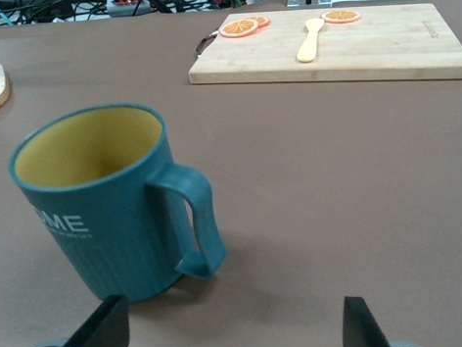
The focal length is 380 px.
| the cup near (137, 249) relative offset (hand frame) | left 57 mm, up 18 mm, forward 46 mm |
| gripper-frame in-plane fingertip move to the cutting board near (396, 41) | right 185 mm, up 204 mm |
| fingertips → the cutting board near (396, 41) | 435 mm |
